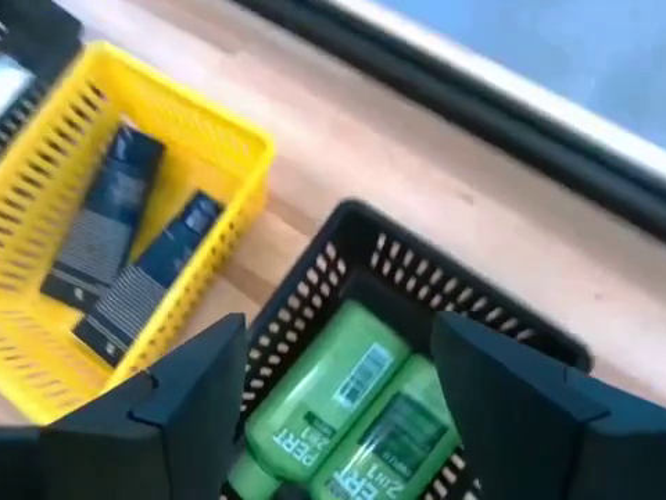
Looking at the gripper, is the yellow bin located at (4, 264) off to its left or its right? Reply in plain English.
In this image, the yellow bin located at (4, 264) sits on the gripper's left.
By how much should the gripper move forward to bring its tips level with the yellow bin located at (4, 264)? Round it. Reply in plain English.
Along the gripper's pointing direction, the yellow bin located at (4, 264) lies ahead of the fingertips by 0.12 metres.
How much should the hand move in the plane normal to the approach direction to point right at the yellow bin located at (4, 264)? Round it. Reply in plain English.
The alignment correction needed for the yellow bin located at (4, 264) in the gripper's frame is 0.17 metres left and 0.03 metres down.
